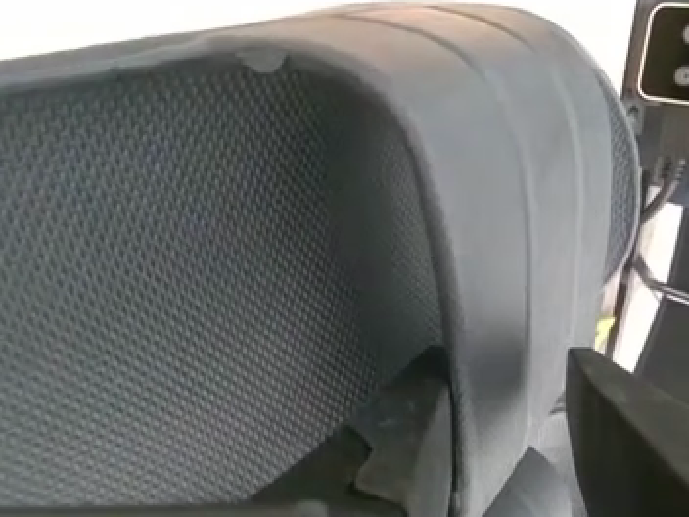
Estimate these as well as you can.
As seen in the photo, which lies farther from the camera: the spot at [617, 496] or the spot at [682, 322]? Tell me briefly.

Looks like the spot at [682, 322].

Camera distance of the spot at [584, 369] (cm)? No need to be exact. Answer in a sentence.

It's roughly 9 centimetres from the lens.

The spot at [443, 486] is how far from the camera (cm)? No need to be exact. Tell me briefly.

Estimated at 9 centimetres.

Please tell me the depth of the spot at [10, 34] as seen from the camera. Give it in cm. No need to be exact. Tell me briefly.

14 centimetres, roughly.

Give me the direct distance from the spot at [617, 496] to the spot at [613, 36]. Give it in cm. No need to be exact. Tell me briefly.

Just about 25 centimetres.

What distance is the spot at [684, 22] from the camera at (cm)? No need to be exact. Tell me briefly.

Approximately 26 centimetres.

